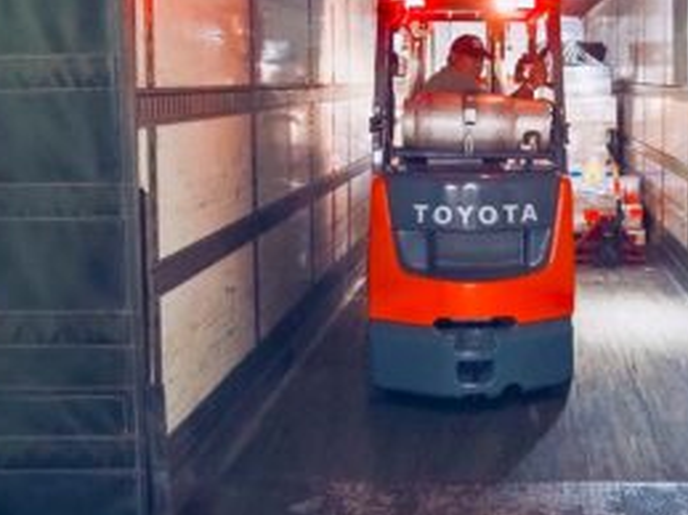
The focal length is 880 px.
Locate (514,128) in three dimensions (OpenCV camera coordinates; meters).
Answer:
(1.22, -0.92, 6.09)

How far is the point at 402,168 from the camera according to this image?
20.3 feet

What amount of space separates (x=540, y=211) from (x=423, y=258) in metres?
0.81

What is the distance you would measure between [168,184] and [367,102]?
6860 mm

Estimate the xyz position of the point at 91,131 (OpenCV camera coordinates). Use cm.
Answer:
(-94, -51, 365)

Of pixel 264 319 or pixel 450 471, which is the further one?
pixel 264 319

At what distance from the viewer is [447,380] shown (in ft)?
18.4

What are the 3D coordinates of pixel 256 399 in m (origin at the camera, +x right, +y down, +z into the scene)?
(-0.51, 0.89, 6.15)

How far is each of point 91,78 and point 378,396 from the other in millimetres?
3284

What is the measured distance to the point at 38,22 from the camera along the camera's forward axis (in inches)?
142

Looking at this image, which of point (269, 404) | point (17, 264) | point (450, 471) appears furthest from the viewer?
point (269, 404)

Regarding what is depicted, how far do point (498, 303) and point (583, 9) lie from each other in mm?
10640

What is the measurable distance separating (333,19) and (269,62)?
2230 millimetres

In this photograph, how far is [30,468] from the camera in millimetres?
4017

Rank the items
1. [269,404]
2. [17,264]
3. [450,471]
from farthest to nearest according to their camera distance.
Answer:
[269,404]
[450,471]
[17,264]

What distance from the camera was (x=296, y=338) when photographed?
7272 mm

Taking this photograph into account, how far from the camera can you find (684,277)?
883cm

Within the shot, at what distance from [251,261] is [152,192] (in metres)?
1.80

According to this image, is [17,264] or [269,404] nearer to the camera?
[17,264]

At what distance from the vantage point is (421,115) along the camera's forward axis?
613 cm

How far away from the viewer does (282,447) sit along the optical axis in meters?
5.44

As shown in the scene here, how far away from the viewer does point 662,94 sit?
9963 millimetres
